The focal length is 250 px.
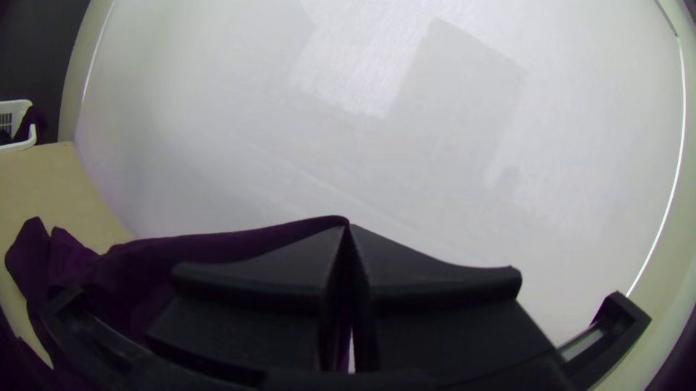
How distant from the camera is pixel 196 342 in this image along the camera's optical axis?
0.027 m

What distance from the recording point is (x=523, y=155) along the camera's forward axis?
0.304 meters

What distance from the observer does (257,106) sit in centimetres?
35.8

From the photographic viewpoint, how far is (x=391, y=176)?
13.34 inches

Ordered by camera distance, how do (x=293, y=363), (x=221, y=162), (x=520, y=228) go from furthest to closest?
(x=221, y=162) > (x=520, y=228) > (x=293, y=363)

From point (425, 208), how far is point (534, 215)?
7.42 inches

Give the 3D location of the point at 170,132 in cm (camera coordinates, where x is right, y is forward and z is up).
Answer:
(-34.6, 39.2, 6.5)

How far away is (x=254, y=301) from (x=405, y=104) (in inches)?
12.68

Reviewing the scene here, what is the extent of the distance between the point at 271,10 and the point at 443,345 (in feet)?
1.456

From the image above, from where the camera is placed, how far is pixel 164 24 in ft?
1.240

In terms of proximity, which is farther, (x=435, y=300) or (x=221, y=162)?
(x=221, y=162)

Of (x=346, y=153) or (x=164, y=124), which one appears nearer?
(x=346, y=153)

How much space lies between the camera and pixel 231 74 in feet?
1.180

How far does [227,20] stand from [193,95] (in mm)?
149

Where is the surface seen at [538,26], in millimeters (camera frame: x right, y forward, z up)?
(312, 270, 231)

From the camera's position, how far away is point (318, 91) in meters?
0.342

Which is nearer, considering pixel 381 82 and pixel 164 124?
pixel 381 82

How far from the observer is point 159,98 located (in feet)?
1.284

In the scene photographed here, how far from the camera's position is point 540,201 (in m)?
0.304

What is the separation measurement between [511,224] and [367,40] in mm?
349

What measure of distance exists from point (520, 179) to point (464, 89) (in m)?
0.158

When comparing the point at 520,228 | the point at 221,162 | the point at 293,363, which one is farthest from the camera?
the point at 221,162

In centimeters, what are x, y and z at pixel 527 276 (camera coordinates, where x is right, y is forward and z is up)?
(31.0, 31.8, -19.1)
